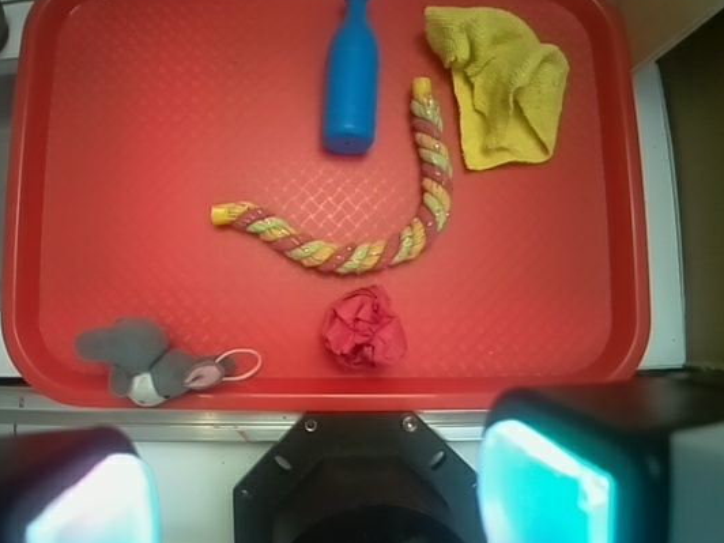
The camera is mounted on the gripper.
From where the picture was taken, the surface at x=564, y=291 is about 29.8 centimetres away.
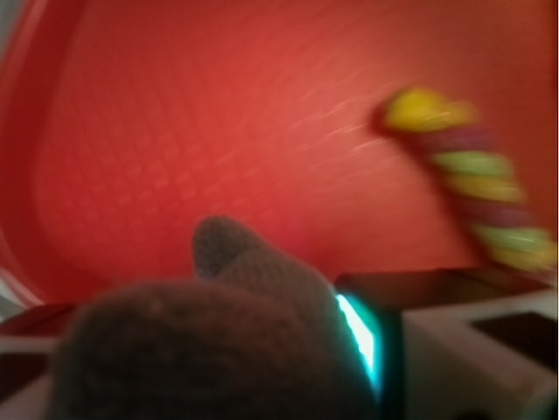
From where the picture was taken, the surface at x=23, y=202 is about 10.8 centimetres away.
